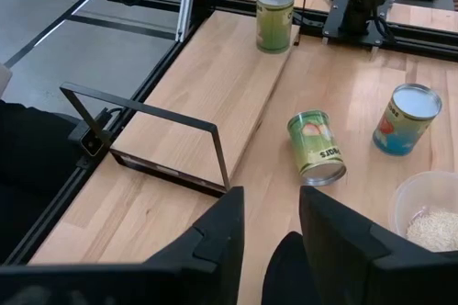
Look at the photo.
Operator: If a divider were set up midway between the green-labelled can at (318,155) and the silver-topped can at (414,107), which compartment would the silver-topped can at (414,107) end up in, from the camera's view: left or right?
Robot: right
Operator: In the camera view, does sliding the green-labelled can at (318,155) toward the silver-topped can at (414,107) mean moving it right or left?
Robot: right
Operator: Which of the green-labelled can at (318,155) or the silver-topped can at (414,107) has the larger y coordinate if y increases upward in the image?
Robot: the silver-topped can
